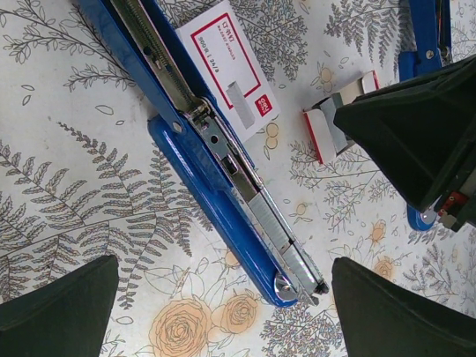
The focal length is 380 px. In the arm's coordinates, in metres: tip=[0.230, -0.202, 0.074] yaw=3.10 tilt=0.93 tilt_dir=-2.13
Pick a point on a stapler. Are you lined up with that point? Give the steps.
Stapler: at (208, 167)
Where the gripper would land if it went straight down: (157, 238)
Error right in the image ≈ 0.018 m
Error up in the image ≈ 0.038 m
Image right, in the arm's axes = (cos(yaw), sin(yaw)) = (cos(3.10), sin(3.10)) = (-0.999, 0.042)
Image up, in the arm's axes = (-sin(yaw), cos(yaw)) = (-0.042, -0.999)
Move = error right · image right + error up · image up = 0.018 · (-0.999, 0.042) + 0.038 · (-0.042, -0.999) = (-0.020, -0.037) m
New position = tip + move = (0.230, -0.202) + (-0.020, -0.037) = (0.210, -0.239) m
Distance to move = √((-0.020)² + (-0.037)²) = 0.042 m
Lined up (within 0.02 m)? 0.042 ≥ 0.02, so no
